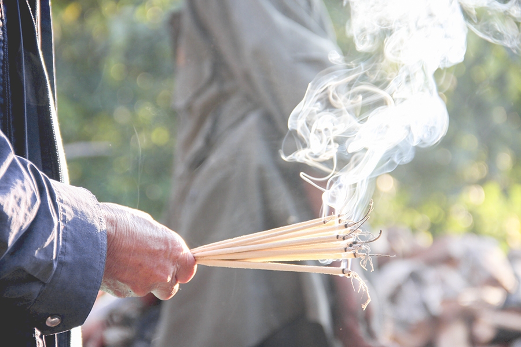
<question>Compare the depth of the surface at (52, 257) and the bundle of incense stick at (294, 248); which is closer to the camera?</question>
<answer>the surface at (52, 257)</answer>
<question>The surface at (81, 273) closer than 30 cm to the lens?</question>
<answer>nope</answer>
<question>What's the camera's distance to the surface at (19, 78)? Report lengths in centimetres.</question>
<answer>52.4 cm</answer>
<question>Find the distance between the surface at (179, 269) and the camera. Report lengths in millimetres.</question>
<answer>552 mm</answer>
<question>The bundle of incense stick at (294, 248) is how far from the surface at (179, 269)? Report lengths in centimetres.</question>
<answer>10.9 cm</answer>
